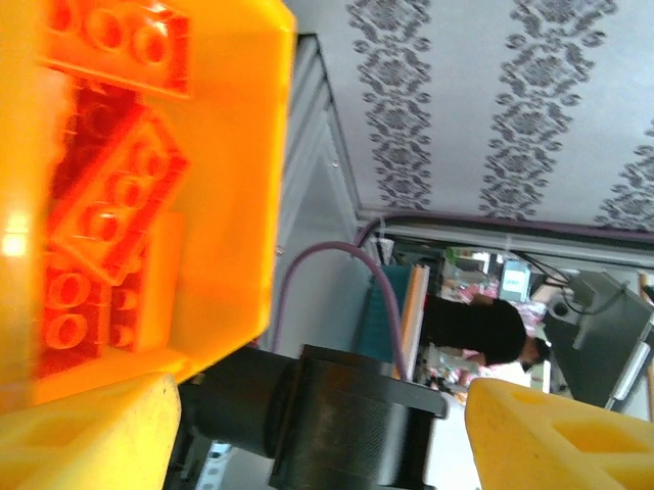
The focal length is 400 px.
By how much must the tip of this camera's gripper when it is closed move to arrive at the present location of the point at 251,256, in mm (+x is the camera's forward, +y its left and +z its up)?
(90, 32, 30)

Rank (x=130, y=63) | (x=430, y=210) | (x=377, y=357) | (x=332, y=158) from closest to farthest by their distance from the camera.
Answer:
(x=130, y=63) → (x=332, y=158) → (x=430, y=210) → (x=377, y=357)

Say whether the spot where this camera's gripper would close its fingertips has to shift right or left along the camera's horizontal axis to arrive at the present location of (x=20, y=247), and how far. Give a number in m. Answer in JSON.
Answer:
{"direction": "left", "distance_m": 0.059}

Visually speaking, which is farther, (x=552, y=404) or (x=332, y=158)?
(x=332, y=158)

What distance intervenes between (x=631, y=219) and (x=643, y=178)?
0.079 meters

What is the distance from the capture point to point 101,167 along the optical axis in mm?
139

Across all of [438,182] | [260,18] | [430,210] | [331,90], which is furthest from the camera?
[430,210]

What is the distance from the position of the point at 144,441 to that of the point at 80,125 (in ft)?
0.375

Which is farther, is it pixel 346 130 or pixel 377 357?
pixel 377 357

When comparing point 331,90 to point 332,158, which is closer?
point 331,90

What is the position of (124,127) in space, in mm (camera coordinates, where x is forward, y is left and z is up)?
(146, 72, 45)

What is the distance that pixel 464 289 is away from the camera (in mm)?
3131

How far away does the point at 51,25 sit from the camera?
114 millimetres

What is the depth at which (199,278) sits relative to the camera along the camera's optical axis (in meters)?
0.191

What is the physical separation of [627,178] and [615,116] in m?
0.091

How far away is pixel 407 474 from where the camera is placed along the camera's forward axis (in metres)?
0.207

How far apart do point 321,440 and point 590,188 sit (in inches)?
16.71

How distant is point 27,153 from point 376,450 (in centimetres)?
19.0

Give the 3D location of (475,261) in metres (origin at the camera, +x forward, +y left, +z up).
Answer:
(3.145, -1.218, -0.105)

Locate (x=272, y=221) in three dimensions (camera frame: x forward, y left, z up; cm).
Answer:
(18.4, 2.2, 1.3)

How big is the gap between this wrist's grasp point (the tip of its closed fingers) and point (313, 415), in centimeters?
12.5

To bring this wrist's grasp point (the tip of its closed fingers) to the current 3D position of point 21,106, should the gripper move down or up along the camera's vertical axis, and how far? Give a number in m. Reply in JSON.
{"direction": "up", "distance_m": 0.061}

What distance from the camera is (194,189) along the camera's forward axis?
187mm

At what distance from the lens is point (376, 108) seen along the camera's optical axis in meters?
0.434

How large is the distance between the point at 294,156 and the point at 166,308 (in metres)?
0.225

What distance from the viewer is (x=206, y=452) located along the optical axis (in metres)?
0.287

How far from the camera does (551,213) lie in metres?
0.505
